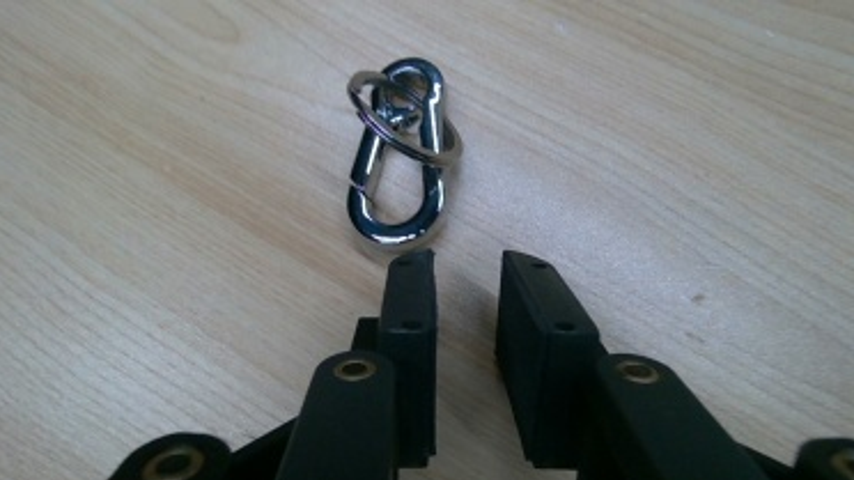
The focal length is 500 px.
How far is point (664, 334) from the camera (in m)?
0.11
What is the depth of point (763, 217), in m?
0.12
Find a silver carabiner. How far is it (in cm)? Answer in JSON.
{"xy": [389, 118], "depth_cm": 12.1}
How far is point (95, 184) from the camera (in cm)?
12.3
